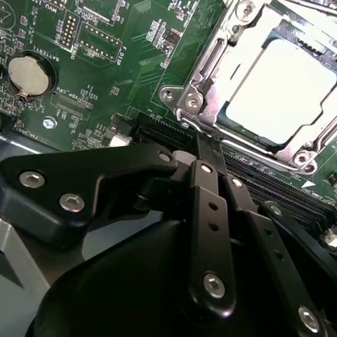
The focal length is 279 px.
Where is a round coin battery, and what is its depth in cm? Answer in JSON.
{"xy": [29, 74], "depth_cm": 13.6}
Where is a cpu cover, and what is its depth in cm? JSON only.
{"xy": [203, 67], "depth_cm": 13.1}
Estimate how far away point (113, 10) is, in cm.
12.4
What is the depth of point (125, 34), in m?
0.129
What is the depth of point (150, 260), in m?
0.071
